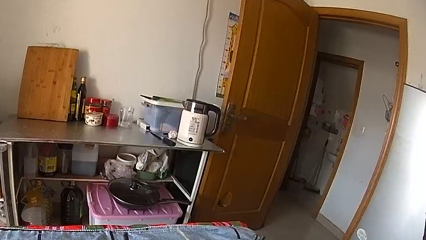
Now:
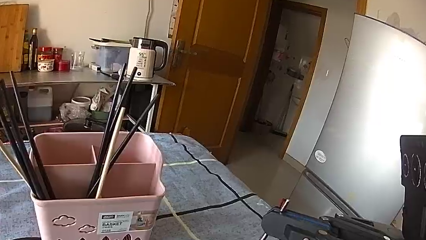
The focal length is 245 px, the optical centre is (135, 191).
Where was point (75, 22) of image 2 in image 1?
[125, 75]
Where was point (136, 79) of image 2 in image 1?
[187, 145]
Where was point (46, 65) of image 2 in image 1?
[94, 119]
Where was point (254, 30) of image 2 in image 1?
[299, 92]
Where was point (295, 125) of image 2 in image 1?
[329, 185]
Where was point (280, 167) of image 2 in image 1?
[313, 227]
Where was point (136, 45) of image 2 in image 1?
[189, 108]
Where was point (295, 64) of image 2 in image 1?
[330, 118]
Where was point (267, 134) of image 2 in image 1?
[301, 191]
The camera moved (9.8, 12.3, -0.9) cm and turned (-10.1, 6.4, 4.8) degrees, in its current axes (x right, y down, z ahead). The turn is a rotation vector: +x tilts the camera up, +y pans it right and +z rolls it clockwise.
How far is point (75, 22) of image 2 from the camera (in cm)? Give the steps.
Same point in image 1: (125, 75)
Lens distortion: too large to triangulate
Estimated depth: about 123.3 cm
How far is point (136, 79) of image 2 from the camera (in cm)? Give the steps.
Same point in image 1: (187, 145)
Lens distortion: too large to triangulate
Estimated depth: about 119.1 cm
